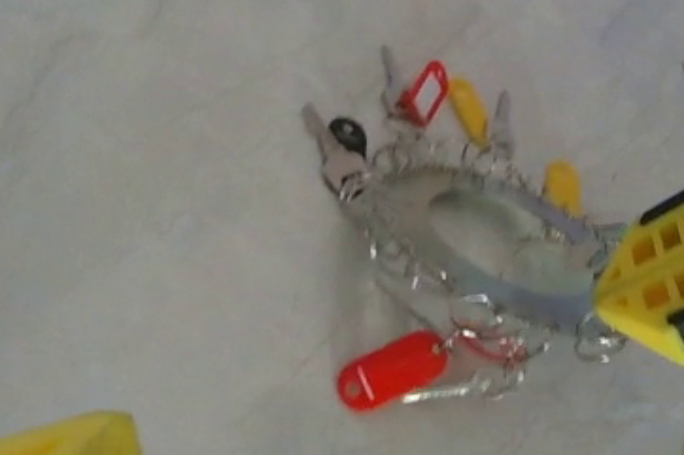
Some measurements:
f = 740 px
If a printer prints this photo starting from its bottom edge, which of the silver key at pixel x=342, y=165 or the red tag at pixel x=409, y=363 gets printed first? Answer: the red tag
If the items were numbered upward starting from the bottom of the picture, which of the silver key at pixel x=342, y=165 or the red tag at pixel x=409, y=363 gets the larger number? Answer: the silver key
